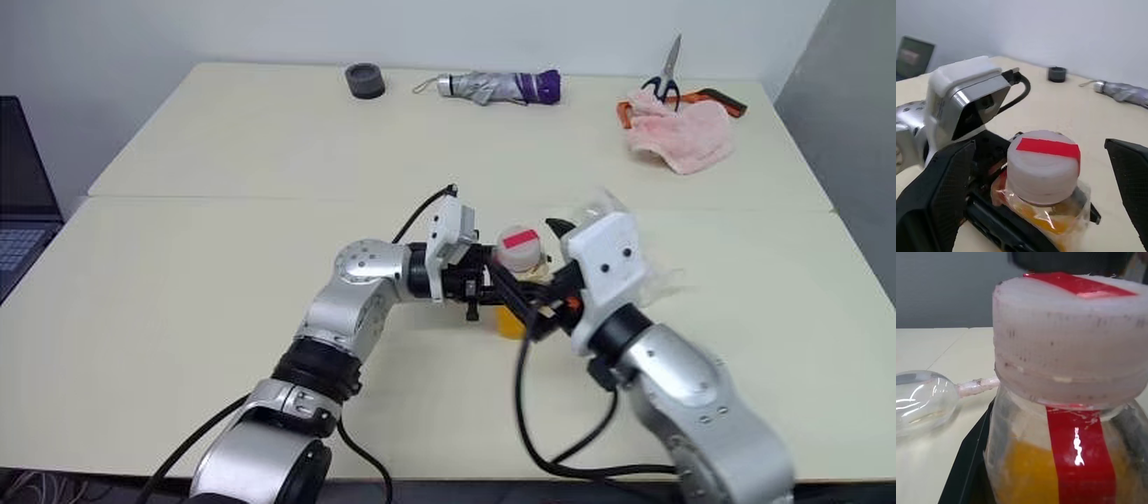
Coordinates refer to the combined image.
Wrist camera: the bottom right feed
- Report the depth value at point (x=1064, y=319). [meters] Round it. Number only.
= 0.06
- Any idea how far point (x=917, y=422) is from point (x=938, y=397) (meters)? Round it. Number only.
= 0.03
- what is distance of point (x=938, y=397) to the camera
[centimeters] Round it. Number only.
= 21
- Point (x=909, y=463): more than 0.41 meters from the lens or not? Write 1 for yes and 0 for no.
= 0
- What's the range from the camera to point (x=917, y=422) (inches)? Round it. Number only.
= 8
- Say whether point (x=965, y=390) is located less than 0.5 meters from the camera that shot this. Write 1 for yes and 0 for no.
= 1
